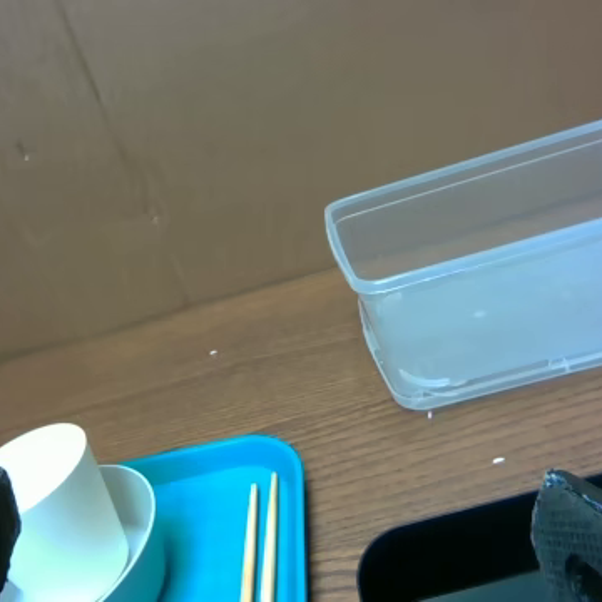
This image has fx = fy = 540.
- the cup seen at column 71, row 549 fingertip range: 23.0 cm
